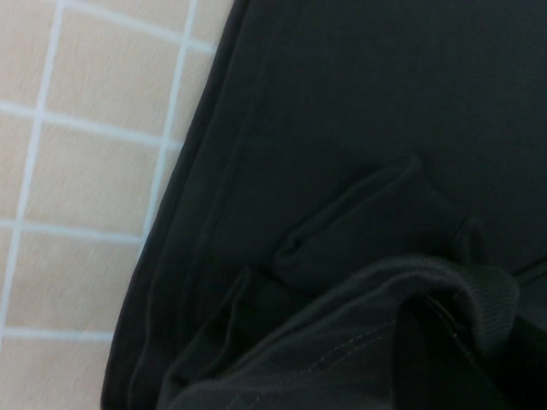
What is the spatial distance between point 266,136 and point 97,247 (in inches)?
3.28

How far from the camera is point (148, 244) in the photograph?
0.207 metres

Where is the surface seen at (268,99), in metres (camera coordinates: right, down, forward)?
(-0.002, -0.045, 0.219)

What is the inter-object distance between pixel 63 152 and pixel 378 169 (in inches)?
5.26

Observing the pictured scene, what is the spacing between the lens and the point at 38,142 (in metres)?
0.187

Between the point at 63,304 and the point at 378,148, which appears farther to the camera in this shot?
the point at 378,148

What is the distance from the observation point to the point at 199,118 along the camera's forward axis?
0.210m

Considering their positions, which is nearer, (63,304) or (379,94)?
(63,304)

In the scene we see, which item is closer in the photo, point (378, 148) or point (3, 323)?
point (3, 323)

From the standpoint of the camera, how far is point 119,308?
0.208 metres

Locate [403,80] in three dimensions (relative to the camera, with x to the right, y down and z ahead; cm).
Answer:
(5.8, -5.6, 23.5)

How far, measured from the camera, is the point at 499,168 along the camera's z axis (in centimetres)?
25.6

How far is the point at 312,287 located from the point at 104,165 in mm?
102

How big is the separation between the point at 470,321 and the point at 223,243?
126 millimetres

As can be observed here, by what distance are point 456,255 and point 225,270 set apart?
0.112m

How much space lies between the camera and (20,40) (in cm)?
18.0

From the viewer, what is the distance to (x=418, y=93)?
23.8 cm

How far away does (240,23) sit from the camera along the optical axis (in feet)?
0.700

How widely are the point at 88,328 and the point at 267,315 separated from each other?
0.073m

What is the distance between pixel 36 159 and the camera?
0.615 feet

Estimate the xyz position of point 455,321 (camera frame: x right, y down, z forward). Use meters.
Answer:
(0.037, 0.024, 0.108)
